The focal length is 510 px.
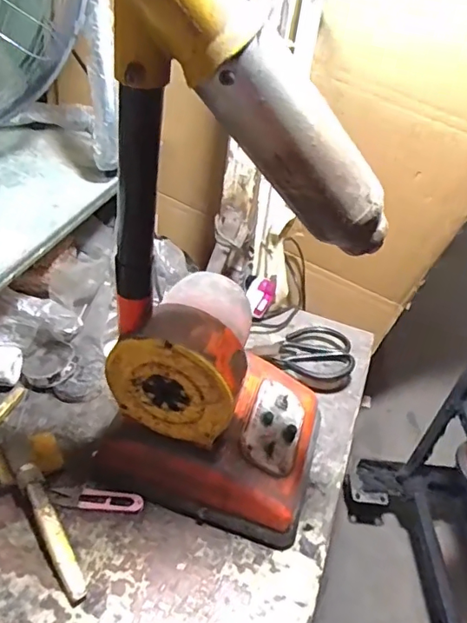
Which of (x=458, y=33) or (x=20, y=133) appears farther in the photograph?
(x=20, y=133)

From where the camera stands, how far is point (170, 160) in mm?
802

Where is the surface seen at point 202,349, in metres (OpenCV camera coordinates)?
(-0.028, 0.034, 0.456)

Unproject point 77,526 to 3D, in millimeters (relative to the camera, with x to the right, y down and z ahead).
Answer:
(-167, 229, 548)

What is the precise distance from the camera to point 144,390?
1.624 feet

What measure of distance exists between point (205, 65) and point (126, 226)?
6.01 inches

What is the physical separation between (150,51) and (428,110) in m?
0.463

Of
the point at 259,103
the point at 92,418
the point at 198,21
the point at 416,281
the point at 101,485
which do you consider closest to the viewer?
the point at 198,21

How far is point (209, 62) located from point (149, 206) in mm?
130

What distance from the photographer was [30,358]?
0.693m

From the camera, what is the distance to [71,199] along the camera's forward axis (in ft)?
2.241

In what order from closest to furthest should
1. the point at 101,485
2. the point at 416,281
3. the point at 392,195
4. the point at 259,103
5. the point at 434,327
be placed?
1. the point at 259,103
2. the point at 101,485
3. the point at 392,195
4. the point at 416,281
5. the point at 434,327

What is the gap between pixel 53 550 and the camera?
1.651 ft

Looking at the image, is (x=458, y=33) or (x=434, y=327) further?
(x=434, y=327)

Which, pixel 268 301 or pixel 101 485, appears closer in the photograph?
pixel 101 485

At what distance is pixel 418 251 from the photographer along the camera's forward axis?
2.595 feet

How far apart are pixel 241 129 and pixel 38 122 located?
0.596 meters

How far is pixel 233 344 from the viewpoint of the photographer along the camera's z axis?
0.486 metres

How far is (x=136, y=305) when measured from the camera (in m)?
0.461

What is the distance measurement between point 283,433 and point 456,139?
16.93 inches

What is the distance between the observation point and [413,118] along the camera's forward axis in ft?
2.167

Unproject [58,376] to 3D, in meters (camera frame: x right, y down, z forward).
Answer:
(-0.228, 0.084, 0.654)

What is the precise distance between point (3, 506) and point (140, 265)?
323 millimetres
